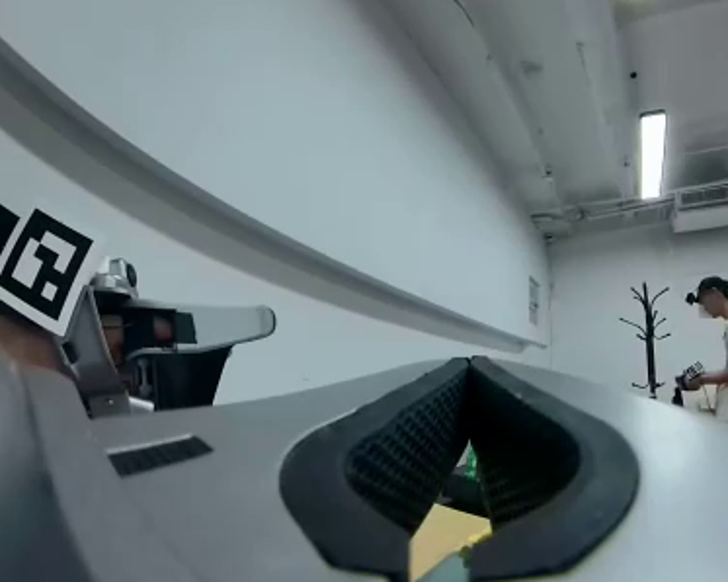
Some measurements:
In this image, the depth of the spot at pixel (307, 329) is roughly 5 feet.
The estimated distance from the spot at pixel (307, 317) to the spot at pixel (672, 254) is 14 feet.
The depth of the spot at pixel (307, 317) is 5 feet.
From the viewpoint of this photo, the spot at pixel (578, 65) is 5 feet away.
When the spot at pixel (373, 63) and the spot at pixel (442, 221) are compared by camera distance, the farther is the spot at pixel (442, 221).
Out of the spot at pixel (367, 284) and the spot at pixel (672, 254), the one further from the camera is the spot at pixel (672, 254).
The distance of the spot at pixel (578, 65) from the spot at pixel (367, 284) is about 8 feet.
